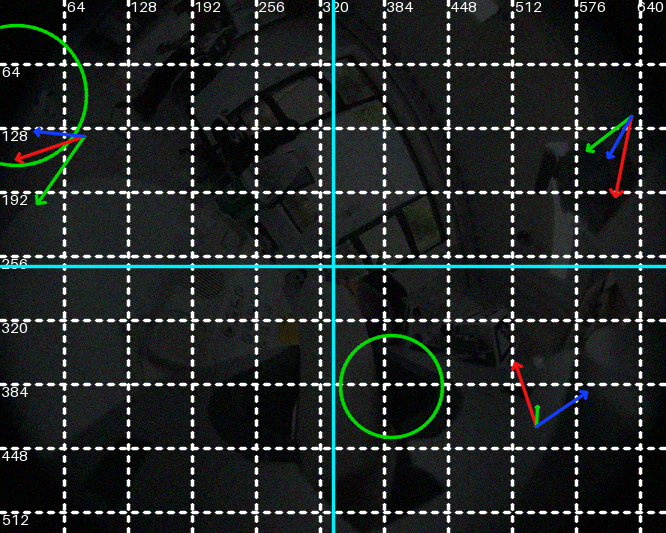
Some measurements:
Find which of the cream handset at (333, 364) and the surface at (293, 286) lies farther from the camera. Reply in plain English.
It would be the surface at (293, 286).
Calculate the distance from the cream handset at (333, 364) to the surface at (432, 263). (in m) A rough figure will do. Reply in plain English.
Roughly 2.8 metres in a straight line.
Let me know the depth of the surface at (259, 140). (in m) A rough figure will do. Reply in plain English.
The camera is 1.4 metres from the surface at (259, 140).
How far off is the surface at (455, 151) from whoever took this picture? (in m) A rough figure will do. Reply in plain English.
That's 1.6 metres.
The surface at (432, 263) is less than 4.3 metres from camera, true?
Yep
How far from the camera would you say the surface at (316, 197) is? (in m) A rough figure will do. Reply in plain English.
2.2 metres.
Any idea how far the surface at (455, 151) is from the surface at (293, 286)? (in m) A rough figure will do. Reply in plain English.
Looks like 3.0 metres.
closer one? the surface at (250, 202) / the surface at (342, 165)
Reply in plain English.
The nearer one is the surface at (250, 202).
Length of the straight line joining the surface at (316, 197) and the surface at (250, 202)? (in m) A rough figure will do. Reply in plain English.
Looks like 2.2 metres.
